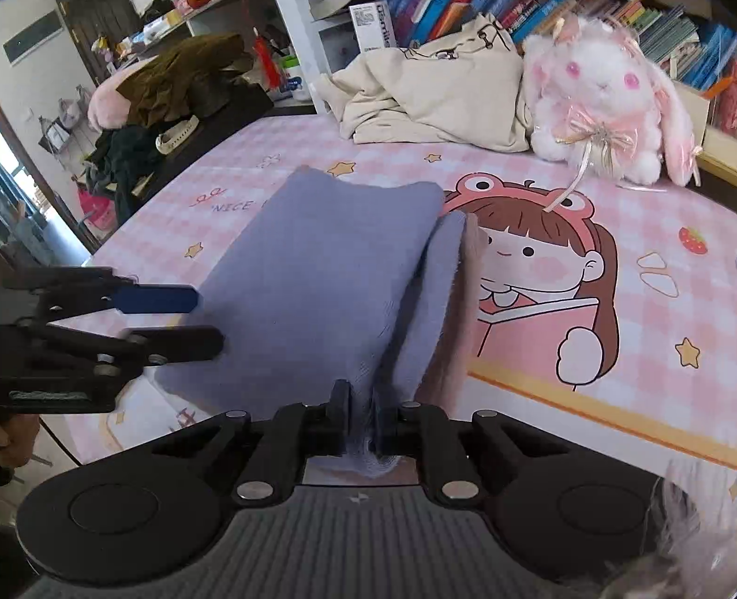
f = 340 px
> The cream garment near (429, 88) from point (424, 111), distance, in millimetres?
roughly 34 millimeters
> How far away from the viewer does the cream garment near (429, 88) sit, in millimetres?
roughly 383 millimeters
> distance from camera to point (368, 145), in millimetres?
roughly 427 millimeters
